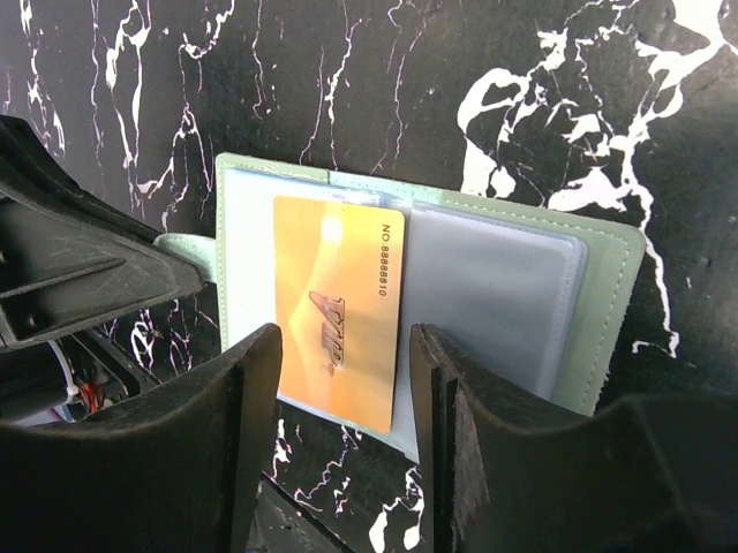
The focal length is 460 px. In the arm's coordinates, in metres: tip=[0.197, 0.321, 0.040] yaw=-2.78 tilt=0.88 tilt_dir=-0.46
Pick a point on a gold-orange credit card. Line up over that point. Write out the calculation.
Gold-orange credit card: at (340, 305)
Going straight down, the gripper lands at: (371, 319)
Offset right in the image ≈ -0.013 m
Offset up in the image ≈ 0.003 m
Image right, in the arm's axes = (cos(yaw), sin(yaw)) = (cos(-2.78), sin(-2.78)) = (-0.935, -0.354)
Image up, in the arm's axes = (-sin(yaw), cos(yaw)) = (0.354, -0.935)
Move = offset right × image right + offset up × image up = -0.013 × (-0.935, -0.354) + 0.003 × (0.354, -0.935) = (0.013, 0.002) m
New position = tip + move = (0.197, 0.321) + (0.013, 0.002) = (0.210, 0.323) m
Distance to move = √(0.013² + 0.002²) = 0.013 m
Lined up before moving (within 0.02 m)? 0.013 < 0.02, so yes
